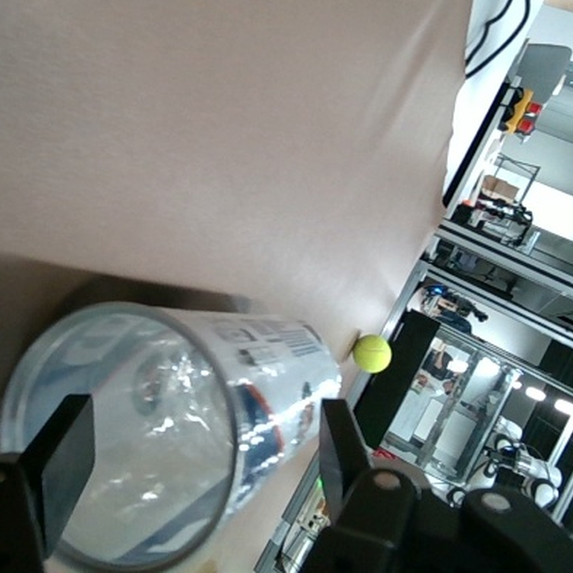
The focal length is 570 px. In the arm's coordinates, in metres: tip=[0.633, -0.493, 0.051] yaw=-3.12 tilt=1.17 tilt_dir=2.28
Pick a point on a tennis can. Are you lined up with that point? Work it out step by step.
Tennis can: at (164, 427)
Going straight down, the gripper lands at: (206, 443)
Error right in the picture ≈ 0.002 m
Error up in the picture ≈ -0.026 m (as if seen from straight overhead; perspective puts the point's pixel above the landing spot)
Picture right, in the arm's axes = (cos(yaw), sin(yaw)) = (cos(-3.12), sin(-3.12)) = (-1.000, -0.022)
Picture up, in the arm's axes = (-sin(yaw), cos(yaw)) = (0.022, -1.000)
Move = error right × picture right + error up × picture up = 0.002 × (-1.000, -0.022) + (-0.026) × (0.022, -1.000) = (-0.003, 0.026) m
Goal = tip + move = (0.633, -0.493) + (-0.003, 0.026) = (0.630, -0.467) m
Length of the move = √((-0.003)² + 0.026²) = 0.026 m
Lined up (within 0.02 m)? 0.026 ≥ 0.02, so no
